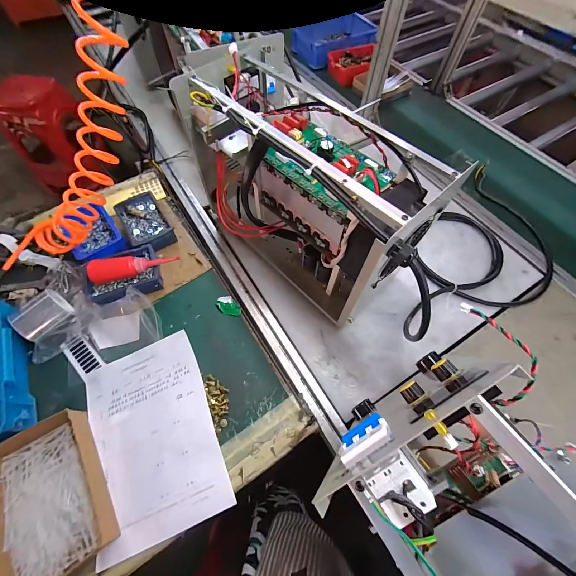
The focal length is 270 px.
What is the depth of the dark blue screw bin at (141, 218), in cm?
64.2
